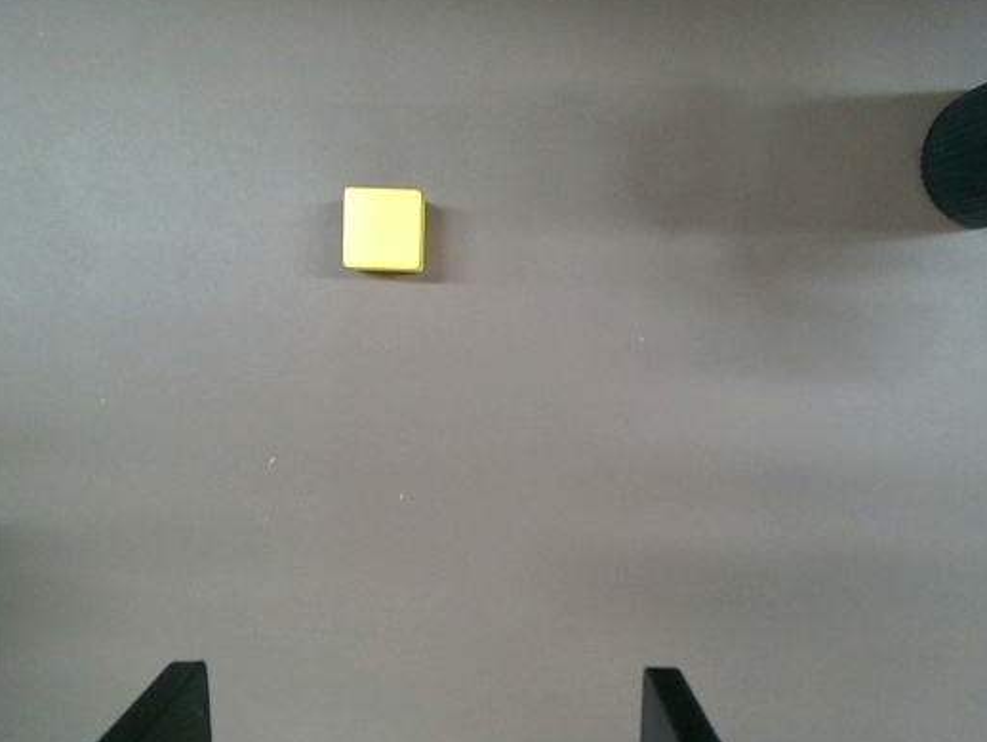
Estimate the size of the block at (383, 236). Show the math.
Physical size ≈ 5.3 cm
Endpoints: (383, 187), (383, 271)
Apparent size = 271 − 187 = 84 px
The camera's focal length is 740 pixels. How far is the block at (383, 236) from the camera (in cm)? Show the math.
Depth = focal length × physical size ÷ apparent size = 740 × 5.3 ÷ 84 = 46.7 cm
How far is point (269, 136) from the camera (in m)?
0.508
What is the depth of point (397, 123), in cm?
50.7
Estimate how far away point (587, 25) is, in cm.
49.8
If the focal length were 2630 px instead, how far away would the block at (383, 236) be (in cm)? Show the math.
Depth = focal length × physical size ÷ apparent size = 2630 × 5.3 ÷ 84 = 165.9 cm
